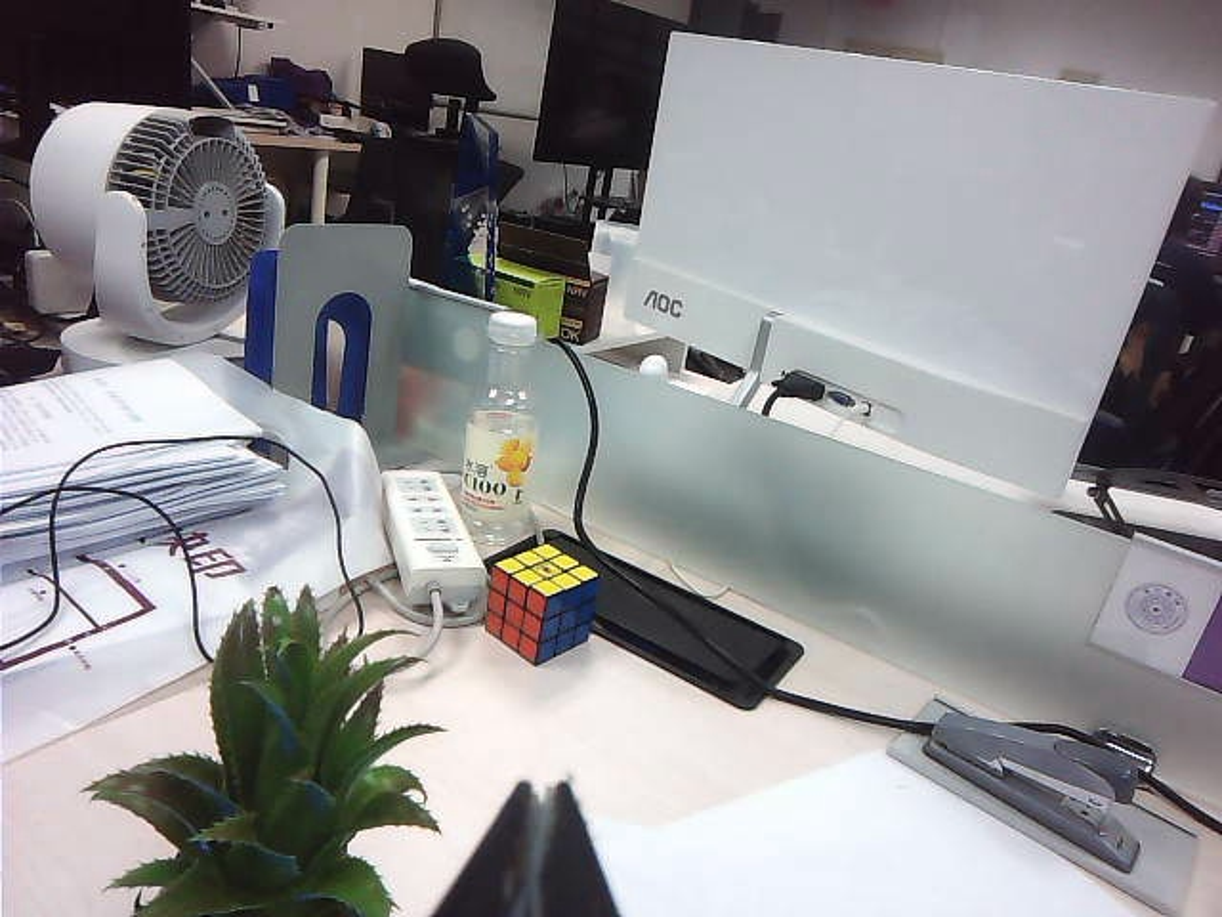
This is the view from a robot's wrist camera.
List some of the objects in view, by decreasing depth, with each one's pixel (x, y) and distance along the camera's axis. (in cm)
- green box: [541, 295], 106.7 cm
- white fan: [159, 216], 84.7 cm
- clear plastic bottle: [501, 430], 73.8 cm
- white AOC monitor: [969, 256], 73.5 cm
- white paper sheet: [42, 421], 66.9 cm
- white power strip: [432, 545], 66.8 cm
- paper stack: [46, 426], 66.0 cm
- rubik's cube: [541, 602], 60.2 cm
- metal bookend: [1074, 799], 54.3 cm
- gray stapler: [1070, 788], 54.1 cm
- white paper sheet: [867, 835], 52.0 cm
- green succulent plant: [266, 828], 23.9 cm

